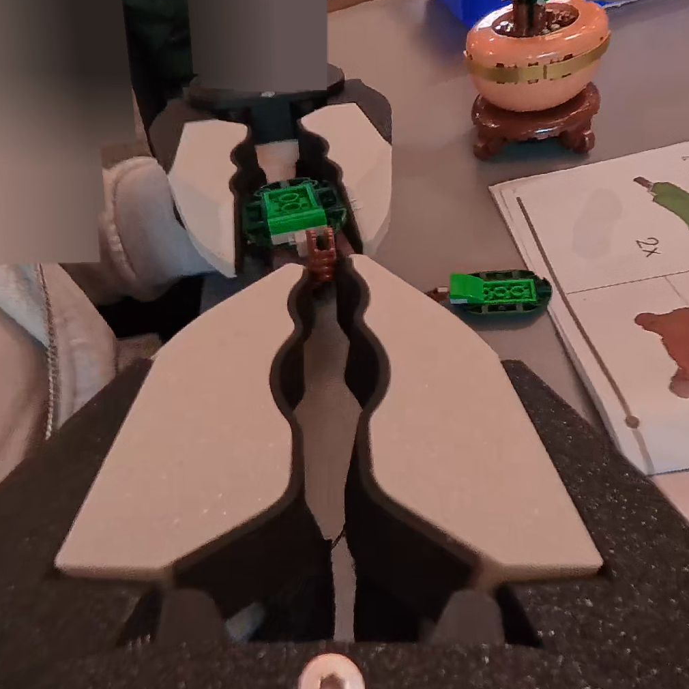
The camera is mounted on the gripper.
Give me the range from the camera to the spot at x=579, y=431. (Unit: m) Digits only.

0.083

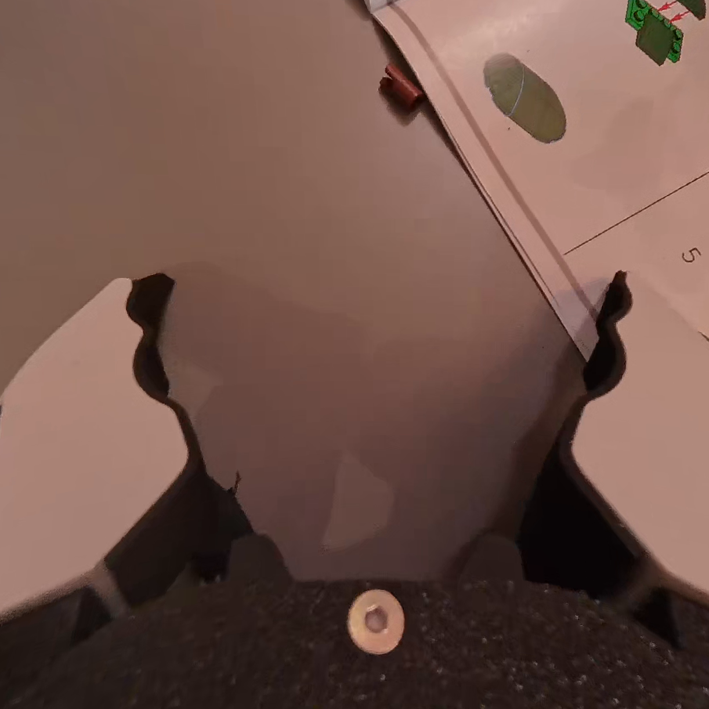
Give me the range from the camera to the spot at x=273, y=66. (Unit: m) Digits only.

0.141

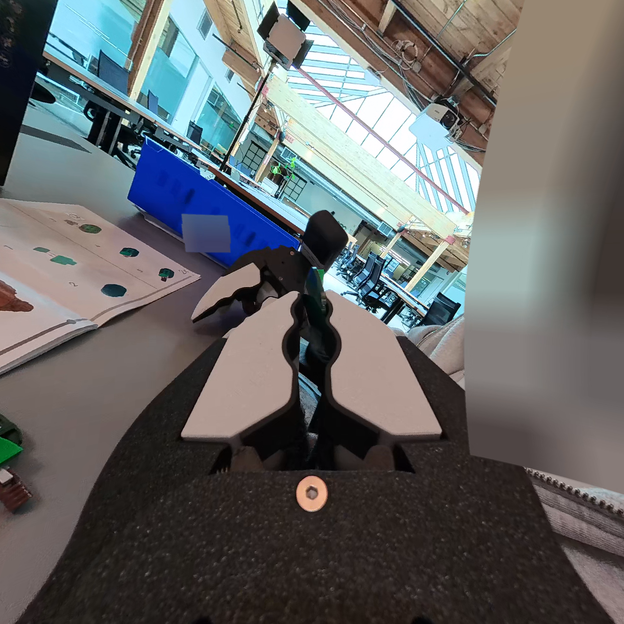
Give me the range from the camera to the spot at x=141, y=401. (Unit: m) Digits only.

0.172

